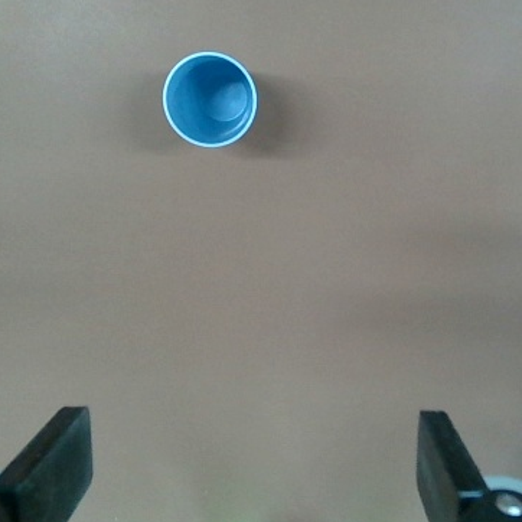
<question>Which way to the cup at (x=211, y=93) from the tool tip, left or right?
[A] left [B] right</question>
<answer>A</answer>
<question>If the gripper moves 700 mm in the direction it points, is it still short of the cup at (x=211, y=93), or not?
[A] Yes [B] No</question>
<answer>B</answer>
